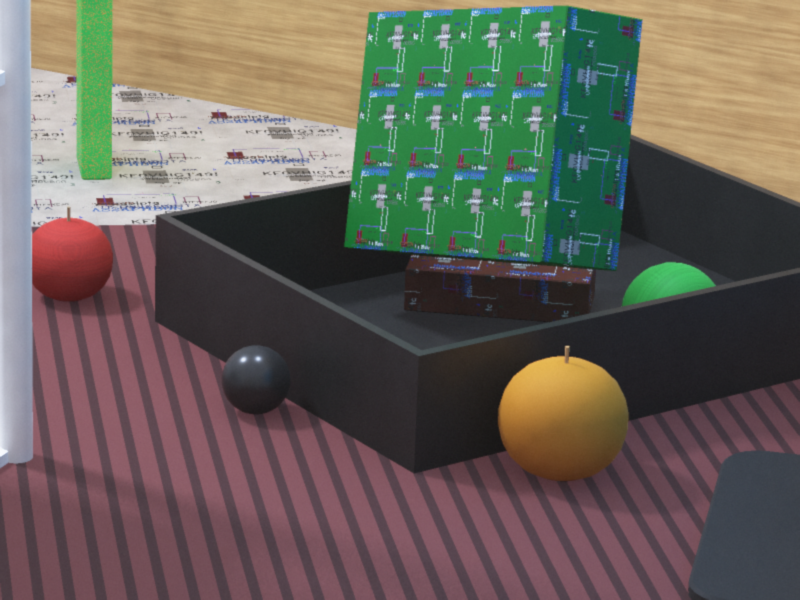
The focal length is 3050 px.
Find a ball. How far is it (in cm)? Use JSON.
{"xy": [255, 379], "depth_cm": 186.8}
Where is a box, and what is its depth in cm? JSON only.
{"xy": [495, 135], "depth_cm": 192.3}
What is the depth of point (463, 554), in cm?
170.8
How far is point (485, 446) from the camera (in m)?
1.84
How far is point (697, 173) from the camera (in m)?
2.17
